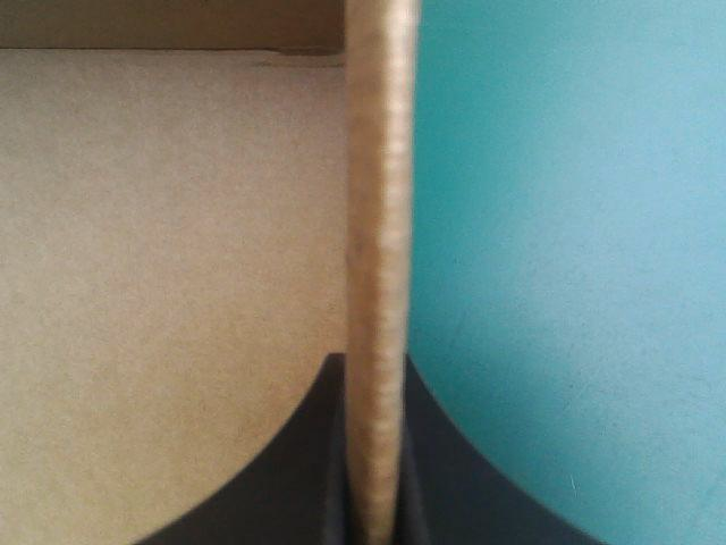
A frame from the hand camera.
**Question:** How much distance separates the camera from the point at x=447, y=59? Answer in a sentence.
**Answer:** In this image, the depth of the point at x=447, y=59 is roughly 46.8 cm.

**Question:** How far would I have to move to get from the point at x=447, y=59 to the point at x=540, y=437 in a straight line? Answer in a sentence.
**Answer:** The distance of the point at x=447, y=59 from the point at x=540, y=437 is about 30.1 cm.

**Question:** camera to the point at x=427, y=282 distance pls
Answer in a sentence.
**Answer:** Relative to the camera, the point at x=427, y=282 sits at a depth of 40.9 cm.

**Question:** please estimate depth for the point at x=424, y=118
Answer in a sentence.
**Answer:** Seen from the camera, the point at x=424, y=118 lies at a depth of 45.7 cm.

